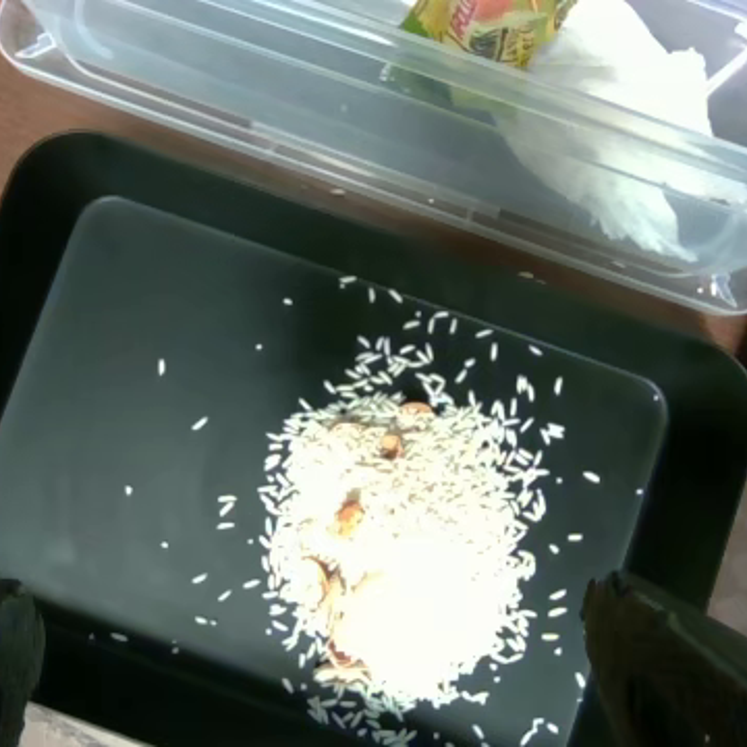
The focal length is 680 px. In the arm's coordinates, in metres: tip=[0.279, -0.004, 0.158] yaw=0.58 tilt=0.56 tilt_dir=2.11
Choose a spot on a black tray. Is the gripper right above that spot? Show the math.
Black tray: pixel (164, 270)
Going straight down, the gripper lands at: (291, 507)
Error right in the picture ~ -0.051 m
Error up in the picture ~ 0.091 m
Picture right, in the arm's axes = (cos(yaw), sin(yaw)) = (cos(0.58), sin(0.58)) = (0.836, 0.548)
Picture up, in the arm's axes = (-sin(yaw), cos(yaw)) = (-0.548, 0.836)
Move = error right * picture right + error up * picture up = -0.051 * (0.836, 0.548) + 0.091 * (-0.548, 0.836) = (-0.093, 0.048) m
Goal = tip + move = (0.279, -0.004) + (-0.093, 0.048) = (0.186, 0.044) m
Distance to move = sqrt((-0.093)**2 + 0.048**2) = 0.105 m
Lined up (within 0.02 m)? 0.105 >= 0.02, so no
